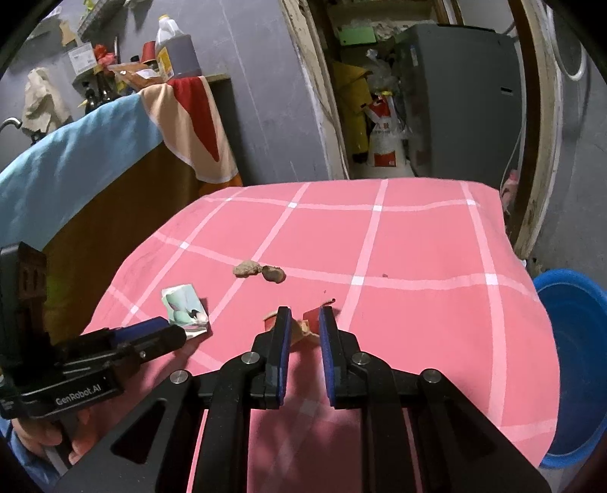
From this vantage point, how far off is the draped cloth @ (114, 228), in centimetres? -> 27.5
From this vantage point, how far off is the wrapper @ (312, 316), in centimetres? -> 14.4
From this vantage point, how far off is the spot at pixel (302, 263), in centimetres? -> 21.3
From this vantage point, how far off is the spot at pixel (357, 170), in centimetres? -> 145.1
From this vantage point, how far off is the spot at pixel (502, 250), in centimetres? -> 14.0
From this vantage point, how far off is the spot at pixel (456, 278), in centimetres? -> 14.1
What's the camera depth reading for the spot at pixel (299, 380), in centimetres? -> 12.6
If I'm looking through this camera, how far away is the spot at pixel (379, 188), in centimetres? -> 27.3
